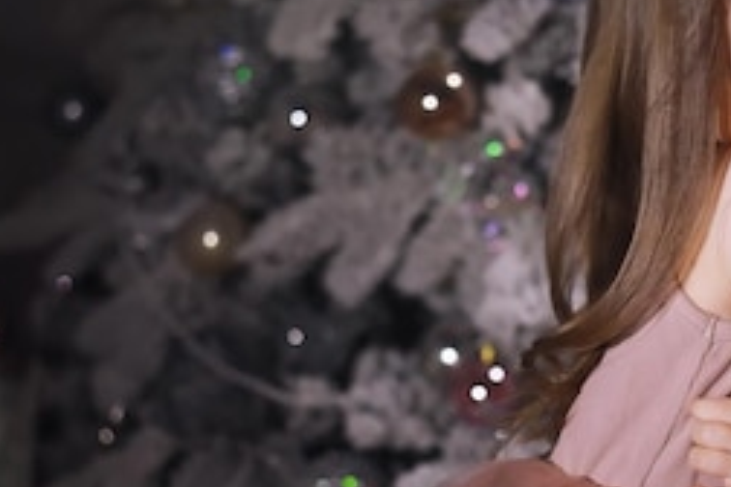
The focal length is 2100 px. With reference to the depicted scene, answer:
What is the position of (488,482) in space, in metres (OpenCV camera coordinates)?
(0.09, 0.17, 1.53)

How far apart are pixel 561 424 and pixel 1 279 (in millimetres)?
1613

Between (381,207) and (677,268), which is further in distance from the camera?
(381,207)

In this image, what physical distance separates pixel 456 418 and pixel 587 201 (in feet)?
3.11

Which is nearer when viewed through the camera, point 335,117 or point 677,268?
point 677,268

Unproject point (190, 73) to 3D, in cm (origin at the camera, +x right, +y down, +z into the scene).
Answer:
(-22, -21, 260)

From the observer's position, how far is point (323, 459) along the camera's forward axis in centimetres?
255

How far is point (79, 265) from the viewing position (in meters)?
2.64

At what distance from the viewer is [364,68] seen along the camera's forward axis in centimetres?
252

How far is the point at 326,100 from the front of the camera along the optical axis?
8.34 ft

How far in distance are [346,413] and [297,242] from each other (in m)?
0.21

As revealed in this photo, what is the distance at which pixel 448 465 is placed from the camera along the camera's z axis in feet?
7.98

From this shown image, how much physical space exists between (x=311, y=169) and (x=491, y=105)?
26 cm

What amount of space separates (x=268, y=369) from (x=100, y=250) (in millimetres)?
261

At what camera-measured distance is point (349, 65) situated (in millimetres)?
2592

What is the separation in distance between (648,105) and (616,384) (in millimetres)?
197

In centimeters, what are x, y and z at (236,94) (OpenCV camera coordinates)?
(-16, -18, 257)

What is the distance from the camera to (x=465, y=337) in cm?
244

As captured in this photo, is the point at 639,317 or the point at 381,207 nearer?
the point at 639,317

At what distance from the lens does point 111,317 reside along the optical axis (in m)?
2.60

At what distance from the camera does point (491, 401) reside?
2372 millimetres
